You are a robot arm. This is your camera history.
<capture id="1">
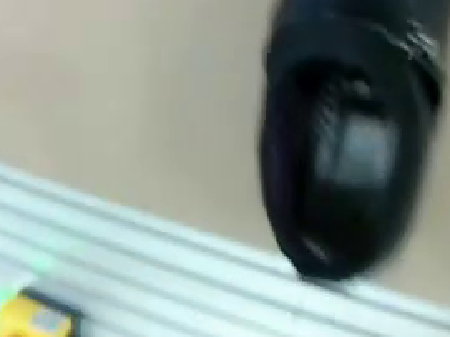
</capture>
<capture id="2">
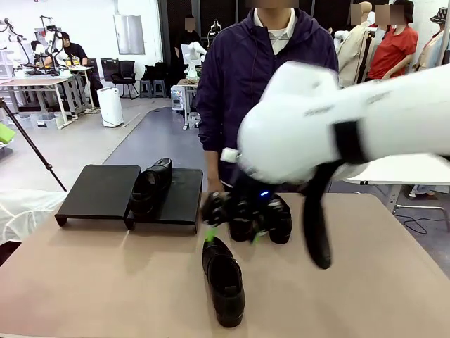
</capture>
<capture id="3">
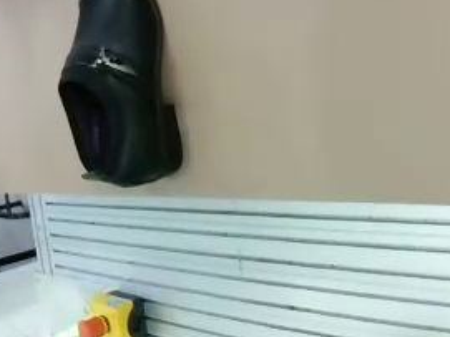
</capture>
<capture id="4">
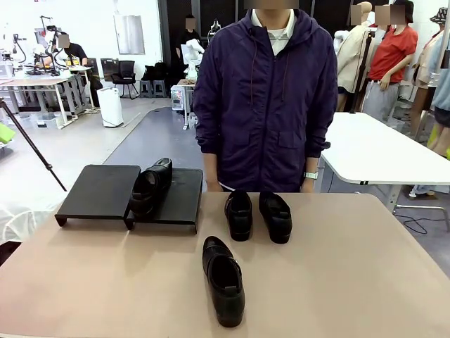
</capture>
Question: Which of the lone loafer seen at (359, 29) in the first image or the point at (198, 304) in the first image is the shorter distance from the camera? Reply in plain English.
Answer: the lone loafer seen at (359, 29) in the first image

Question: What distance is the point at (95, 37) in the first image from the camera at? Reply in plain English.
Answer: 14.7 inches or so.

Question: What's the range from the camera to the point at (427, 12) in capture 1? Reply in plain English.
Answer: 10.0 inches or so.

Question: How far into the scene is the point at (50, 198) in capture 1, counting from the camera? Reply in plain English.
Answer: 23.2 inches.

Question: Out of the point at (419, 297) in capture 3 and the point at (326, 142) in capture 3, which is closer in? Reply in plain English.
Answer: The point at (326, 142) in capture 3, it seems.

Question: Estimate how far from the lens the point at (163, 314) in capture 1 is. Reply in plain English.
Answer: It's 22.7 inches away.

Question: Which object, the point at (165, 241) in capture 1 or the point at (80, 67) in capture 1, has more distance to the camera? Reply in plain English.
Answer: The point at (165, 241) in capture 1 is farther.

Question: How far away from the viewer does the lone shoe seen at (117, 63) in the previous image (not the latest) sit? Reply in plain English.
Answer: The camera is 23.0 inches from the lone shoe seen at (117, 63) in the previous image (not the latest).

